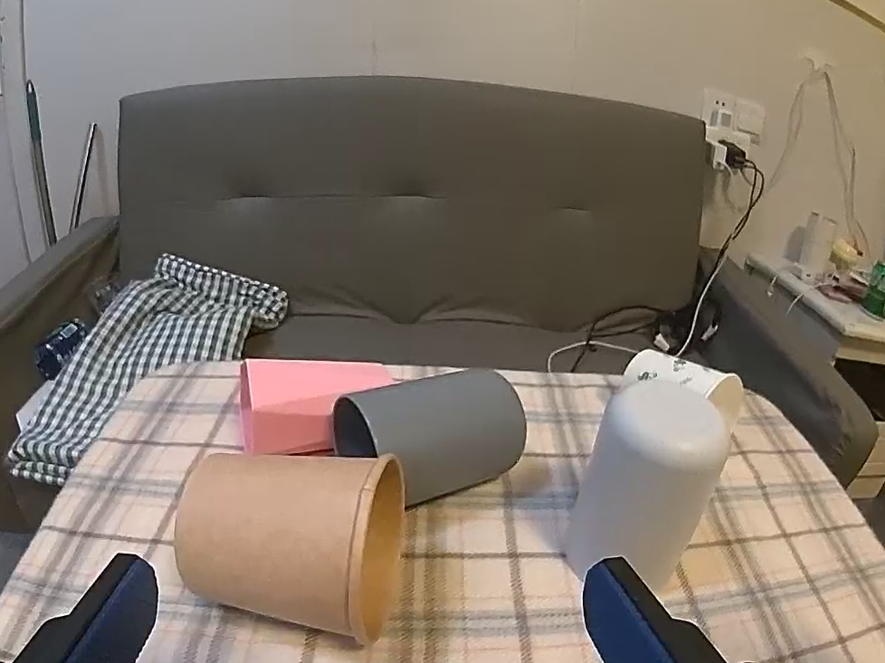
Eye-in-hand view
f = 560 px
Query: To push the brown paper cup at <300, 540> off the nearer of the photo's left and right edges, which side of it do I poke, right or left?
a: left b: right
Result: b
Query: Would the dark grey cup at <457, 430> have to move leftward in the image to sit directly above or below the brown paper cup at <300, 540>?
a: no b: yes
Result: b
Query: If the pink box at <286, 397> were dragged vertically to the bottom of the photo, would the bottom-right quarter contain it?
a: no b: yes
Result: a
